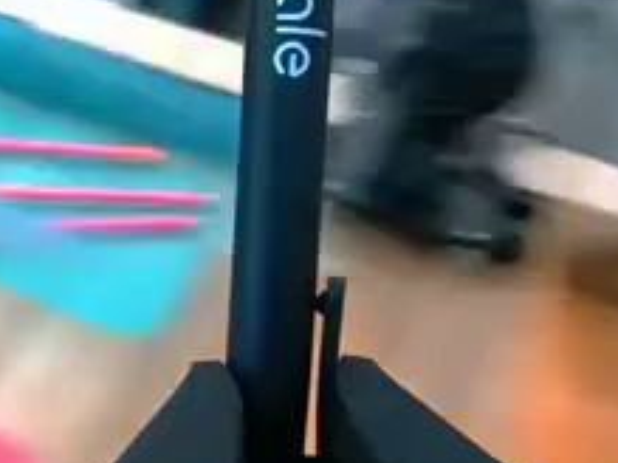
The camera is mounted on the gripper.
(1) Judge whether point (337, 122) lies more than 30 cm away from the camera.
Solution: Yes.
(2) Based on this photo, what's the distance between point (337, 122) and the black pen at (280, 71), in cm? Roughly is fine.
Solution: About 64 cm, straight-line.
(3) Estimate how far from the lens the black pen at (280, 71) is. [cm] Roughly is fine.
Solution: Estimated at 10 cm.
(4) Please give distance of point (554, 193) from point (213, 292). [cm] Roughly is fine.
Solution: Straight line: 27 cm.
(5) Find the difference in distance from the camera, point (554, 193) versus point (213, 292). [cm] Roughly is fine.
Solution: by 10 cm
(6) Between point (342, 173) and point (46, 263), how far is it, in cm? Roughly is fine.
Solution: Just about 24 cm.
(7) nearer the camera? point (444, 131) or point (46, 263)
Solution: Closer: point (46, 263)
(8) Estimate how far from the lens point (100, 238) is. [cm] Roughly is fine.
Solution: I'd say 59 cm.
